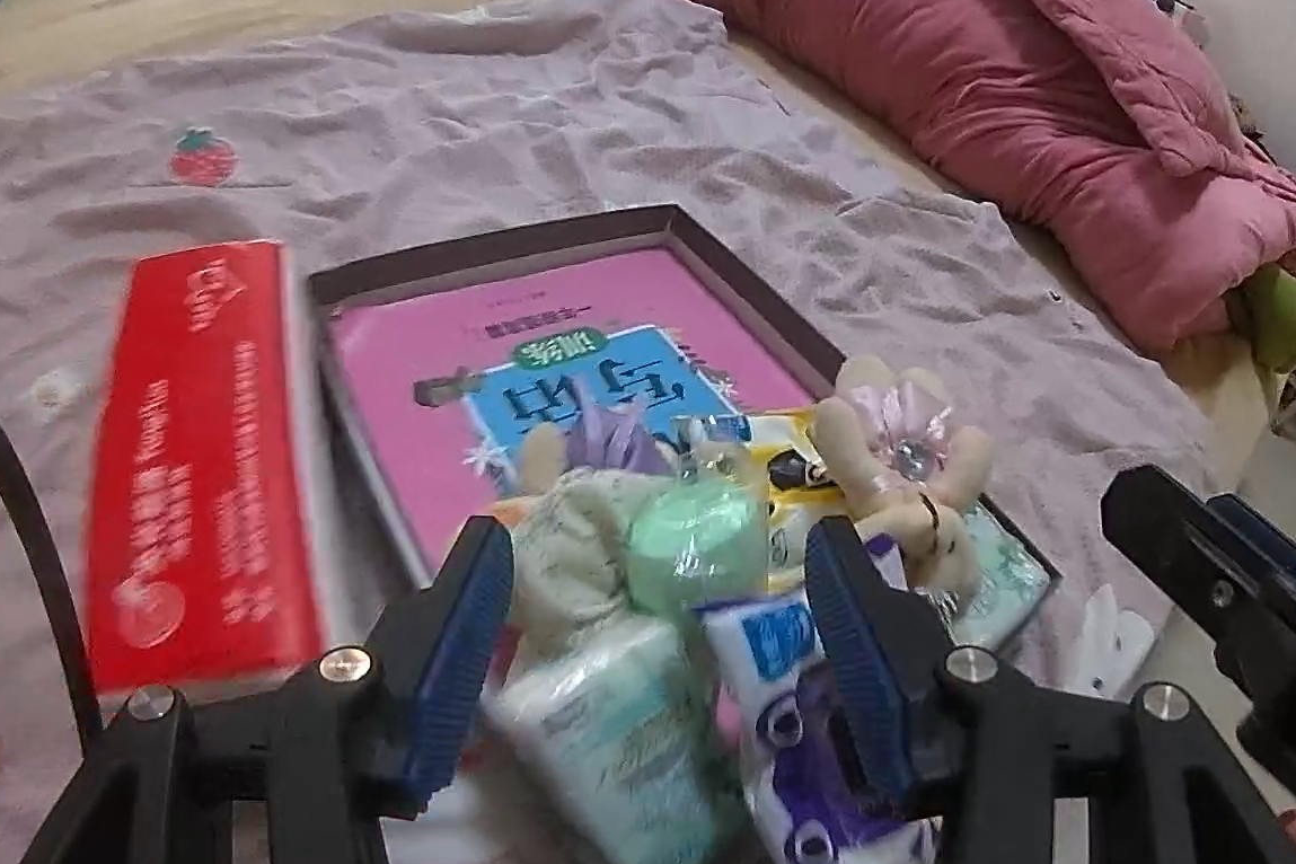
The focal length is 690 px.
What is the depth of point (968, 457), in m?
0.237
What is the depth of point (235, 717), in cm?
6.7
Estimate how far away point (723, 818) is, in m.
0.163
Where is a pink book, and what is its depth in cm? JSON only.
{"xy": [517, 349], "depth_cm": 33.7}
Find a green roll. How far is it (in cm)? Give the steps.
Pixel: (697, 540)
Edges: (625, 578), (763, 516)
Size in the image = sqrt((763 - 625)^2 + (578 - 516)^2) = 151 px
Actual size ≈ 4.4 cm
Depth = focal length * actual size / size in the image = 690 * 4.4 / 151 = 20.1 cm
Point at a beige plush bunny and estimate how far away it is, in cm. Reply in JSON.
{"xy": [900, 473], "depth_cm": 23.6}
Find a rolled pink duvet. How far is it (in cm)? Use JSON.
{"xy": [900, 10], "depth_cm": 65.0}
